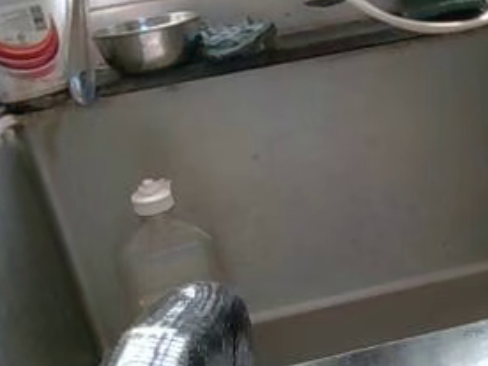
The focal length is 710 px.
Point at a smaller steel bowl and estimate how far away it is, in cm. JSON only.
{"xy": [137, 46], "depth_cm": 52.3}
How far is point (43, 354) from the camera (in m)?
0.46
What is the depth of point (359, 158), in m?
0.60
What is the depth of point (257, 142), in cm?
57.4
